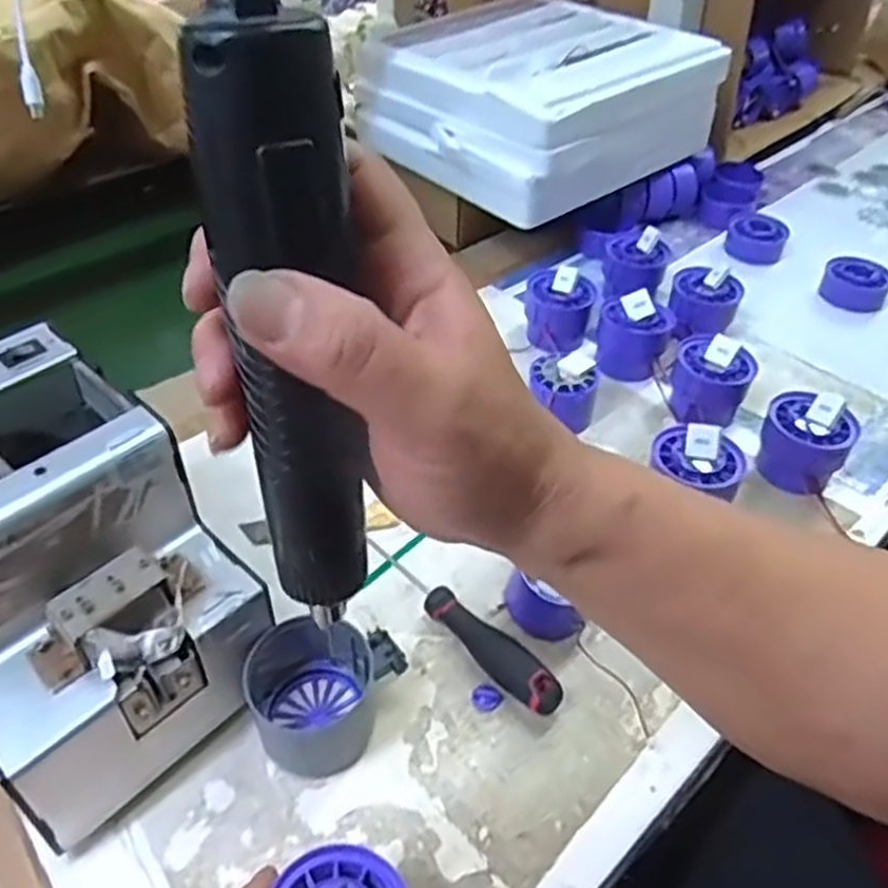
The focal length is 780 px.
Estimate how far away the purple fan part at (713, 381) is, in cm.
56.3
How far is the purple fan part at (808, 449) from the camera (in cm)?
51.6
